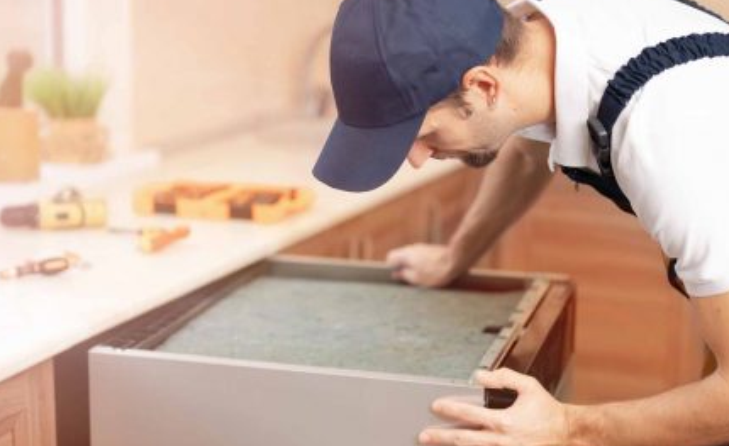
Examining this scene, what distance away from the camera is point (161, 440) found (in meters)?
1.48

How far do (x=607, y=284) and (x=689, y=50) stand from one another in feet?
6.43

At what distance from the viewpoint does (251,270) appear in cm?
198

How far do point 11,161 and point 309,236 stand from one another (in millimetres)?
539

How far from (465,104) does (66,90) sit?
1244 millimetres

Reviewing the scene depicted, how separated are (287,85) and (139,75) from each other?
78cm

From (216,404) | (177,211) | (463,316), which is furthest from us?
(177,211)

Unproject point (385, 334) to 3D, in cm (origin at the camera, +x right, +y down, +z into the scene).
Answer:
(3, 14, 170)

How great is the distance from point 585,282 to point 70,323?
1.95 metres

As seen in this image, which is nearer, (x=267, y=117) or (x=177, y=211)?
(x=177, y=211)

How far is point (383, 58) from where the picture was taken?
130cm

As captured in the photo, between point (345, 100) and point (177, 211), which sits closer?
point (345, 100)

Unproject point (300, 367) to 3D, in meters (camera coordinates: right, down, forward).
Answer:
(-0.07, 0.16, 1.43)

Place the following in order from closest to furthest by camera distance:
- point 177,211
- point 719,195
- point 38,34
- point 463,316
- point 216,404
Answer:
1. point 719,195
2. point 216,404
3. point 463,316
4. point 177,211
5. point 38,34

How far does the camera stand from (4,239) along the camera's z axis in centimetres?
194

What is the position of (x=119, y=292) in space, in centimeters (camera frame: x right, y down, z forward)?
(-31, 9, 165)

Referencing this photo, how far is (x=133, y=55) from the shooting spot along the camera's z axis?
2.64 m

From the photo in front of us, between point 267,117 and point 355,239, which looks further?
point 267,117

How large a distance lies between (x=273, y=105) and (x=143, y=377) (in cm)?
191

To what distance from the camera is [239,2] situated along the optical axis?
10.0 ft

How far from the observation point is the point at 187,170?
2.61 metres

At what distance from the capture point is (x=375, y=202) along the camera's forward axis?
2421 mm

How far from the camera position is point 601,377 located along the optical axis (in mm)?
3246
